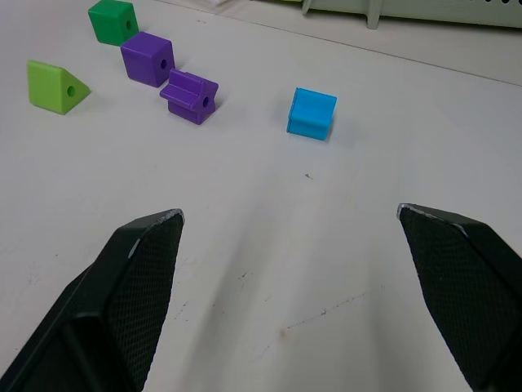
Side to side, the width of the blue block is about 2.9 cm.
